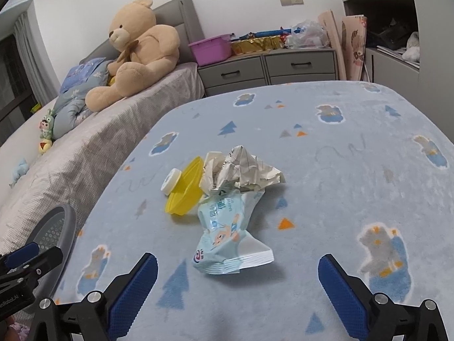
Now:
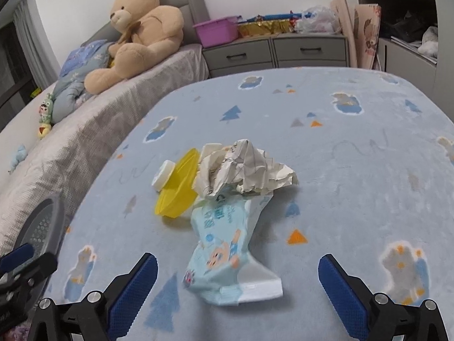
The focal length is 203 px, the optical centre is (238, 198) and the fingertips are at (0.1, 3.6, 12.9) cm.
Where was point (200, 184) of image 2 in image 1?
[206, 182]
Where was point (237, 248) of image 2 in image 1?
[237, 226]
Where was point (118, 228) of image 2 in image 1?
[131, 228]
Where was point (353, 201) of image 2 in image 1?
[333, 194]
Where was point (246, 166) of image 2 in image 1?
[242, 166]
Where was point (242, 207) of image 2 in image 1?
[240, 198]
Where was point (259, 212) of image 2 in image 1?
[253, 204]
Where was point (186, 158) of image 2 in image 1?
[191, 166]
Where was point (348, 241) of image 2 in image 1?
[329, 225]
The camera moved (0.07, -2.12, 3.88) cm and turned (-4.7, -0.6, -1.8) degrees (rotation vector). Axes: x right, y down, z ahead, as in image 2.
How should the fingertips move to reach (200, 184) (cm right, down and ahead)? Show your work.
Match in image 1: (206, 182)
Lens distortion: small
Without the rotation = (206, 182) rotated by (4.7, 0.6, 1.8) degrees = (209, 164)
Disparity in y = 164 − 184 = -20 px
Pixels from centre = 164 − 198 = -34 px
Depth = (focal length × move down − pixels from centre × move ahead) ÷ disparity = (203 × (-2.12) − (-34) × 3.88) ÷ (-20) = (-430.36 − (-131.92)) ÷ (-20) = -298.44 ÷ (-20) = 14.9 cm
Right of the camera = (x − centre x) × depth ÷ focal length = (200 − 238) × 14.9 ÷ 203 = -2.8 cm
Down from the camera = (y − centre y) × depth ÷ focal length = (184 − 198) × 14.9 ÷ 203 = -1.0 cm
From the fingertips = (right, down, depth) − fingertips = (-2.8, -1.0, 14.9) − (0.1, 3.6, 12.9) = (-2.9, -4.6, 2.0) cm
Between the fingers? no
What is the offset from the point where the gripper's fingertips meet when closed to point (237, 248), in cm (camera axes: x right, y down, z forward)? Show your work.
Match in image 1: (237, 226)
Lens distortion: small
Without the rotation = (237, 226) rotated by (4.7, 0.6, 1.8) degrees = (239, 209)
Disparity in y = 209 − 248 = -39 px
Pixels from centre = 209 − 198 = 11 px
Depth = (focal length × move down − pixels from centre × move ahead) ÷ disparity = (203 × (-2.12) − 11 × 3.88) ÷ (-39) = (-430.36 − 42.68) ÷ (-39) = -473.04 ÷ (-39) = 12.1 cm
Right of the camera = (x − centre x) × depth ÷ focal length = (237 − 238) × 12.1 ÷ 203 = -0.1 cm
Down from the camera = (y − centre y) × depth ÷ focal length = (248 − 198) × 12.1 ÷ 203 = 3.0 cm
From the fingertips = (right, down, depth) − fingertips = (-0.1, 3.0, 12.1) − (0.1, 3.6, 12.9) = (-0.2, -0.6, -0.8) cm
Between the fingers? yes
